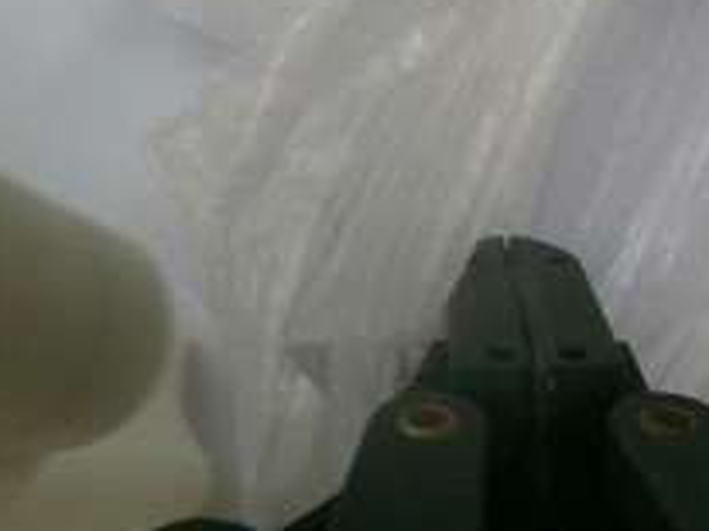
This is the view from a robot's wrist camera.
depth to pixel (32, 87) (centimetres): 15.0
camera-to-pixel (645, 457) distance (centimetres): 6.6
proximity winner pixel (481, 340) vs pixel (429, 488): pixel (429, 488)
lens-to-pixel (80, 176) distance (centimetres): 14.8
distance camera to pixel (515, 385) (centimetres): 7.9
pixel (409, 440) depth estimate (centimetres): 7.1
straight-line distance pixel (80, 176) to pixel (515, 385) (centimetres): 10.2
